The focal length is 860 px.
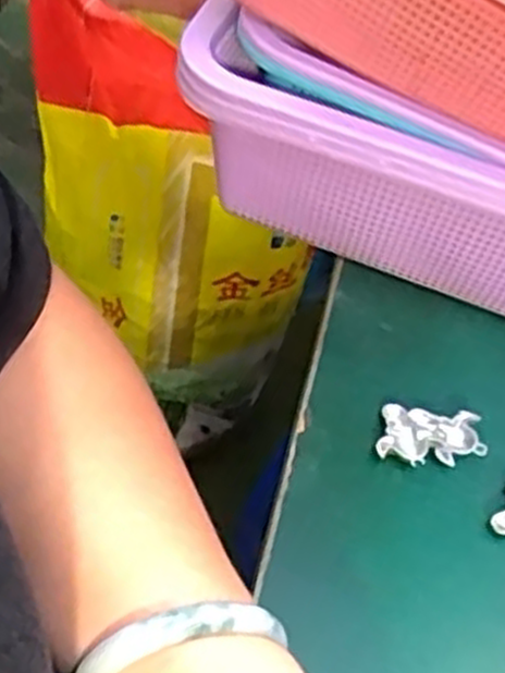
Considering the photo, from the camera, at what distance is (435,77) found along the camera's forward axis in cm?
39.1

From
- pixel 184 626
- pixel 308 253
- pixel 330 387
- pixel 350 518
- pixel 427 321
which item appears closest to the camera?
pixel 184 626

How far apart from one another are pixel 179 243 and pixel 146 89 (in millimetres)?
164

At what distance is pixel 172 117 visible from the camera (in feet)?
2.79

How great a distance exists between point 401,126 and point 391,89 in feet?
0.07

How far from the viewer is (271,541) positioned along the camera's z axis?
0.34m

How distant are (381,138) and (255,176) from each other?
0.228 feet

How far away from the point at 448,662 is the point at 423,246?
195 millimetres

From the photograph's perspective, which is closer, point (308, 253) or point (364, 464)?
point (364, 464)

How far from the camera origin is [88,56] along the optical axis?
825 millimetres

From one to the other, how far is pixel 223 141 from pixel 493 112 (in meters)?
0.12

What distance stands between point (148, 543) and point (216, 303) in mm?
737

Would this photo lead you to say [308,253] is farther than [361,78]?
Yes

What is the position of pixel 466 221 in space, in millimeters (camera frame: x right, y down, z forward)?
(91, -48, 393)

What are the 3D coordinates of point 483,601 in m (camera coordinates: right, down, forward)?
(0.093, 0.106, 0.341)

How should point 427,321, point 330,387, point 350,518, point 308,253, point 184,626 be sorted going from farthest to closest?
point 308,253 → point 427,321 → point 330,387 → point 350,518 → point 184,626

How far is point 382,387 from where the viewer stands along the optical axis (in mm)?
406

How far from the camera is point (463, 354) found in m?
0.43

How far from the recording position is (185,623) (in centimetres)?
23.2

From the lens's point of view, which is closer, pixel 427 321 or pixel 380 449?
pixel 380 449

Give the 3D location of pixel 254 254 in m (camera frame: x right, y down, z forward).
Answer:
(0.000, -0.085, 0.950)

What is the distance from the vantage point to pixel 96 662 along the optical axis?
0.23 m

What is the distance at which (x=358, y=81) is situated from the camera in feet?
1.32
